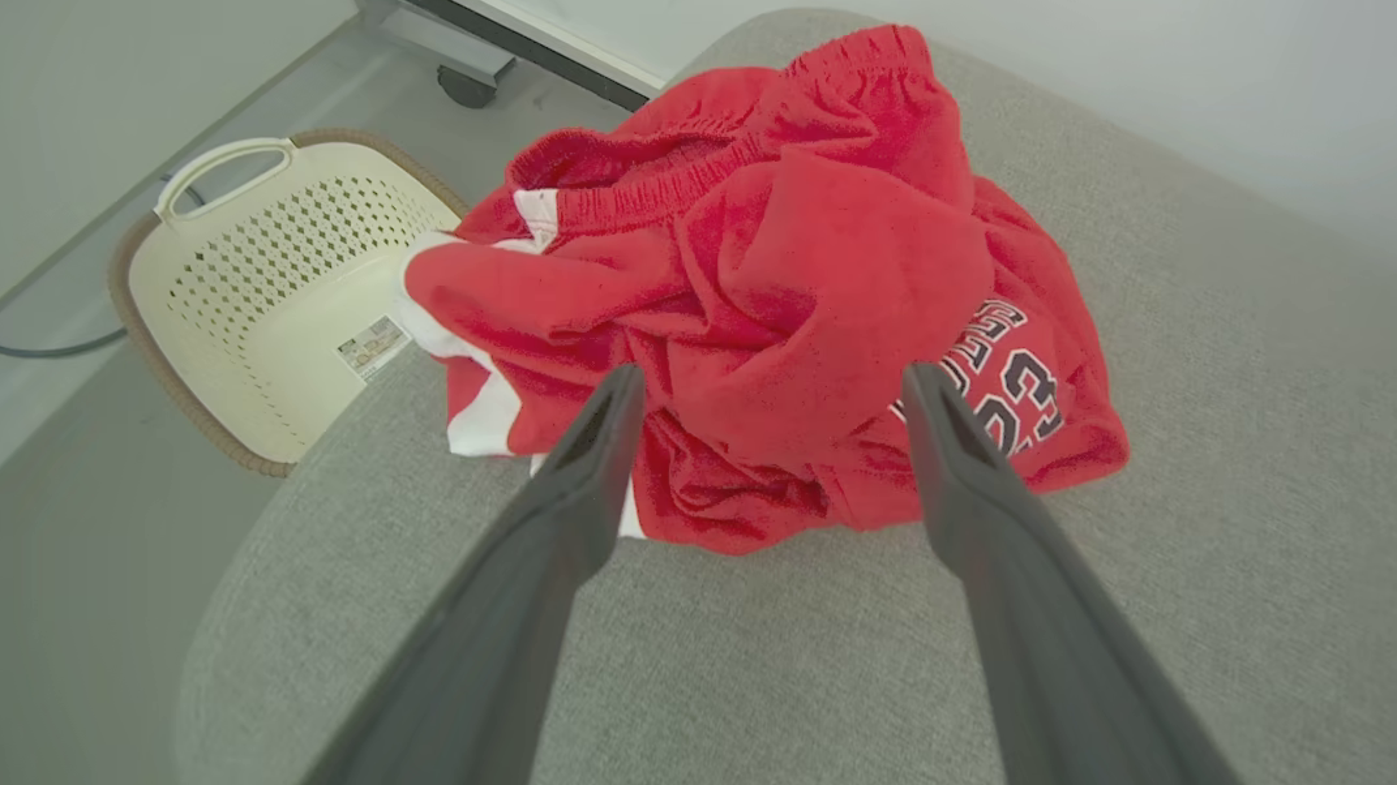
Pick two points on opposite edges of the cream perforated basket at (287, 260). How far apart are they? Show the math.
Physical size ≈ 26.6 cm
Opposite edges: (169, 394), (391, 145)
Size in the image = √((391 - 169)² + (394 - 145)²) = 334 px
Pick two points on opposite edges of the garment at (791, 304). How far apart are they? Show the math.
Physical size ≈ 25.9 cm
Opposite edges: (446, 395), (1050, 236)
Size in the image = √((1050 - 446)² + (395 - 236)²) = 625 px
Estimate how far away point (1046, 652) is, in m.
0.065
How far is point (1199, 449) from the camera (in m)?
0.268
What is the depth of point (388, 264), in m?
0.665
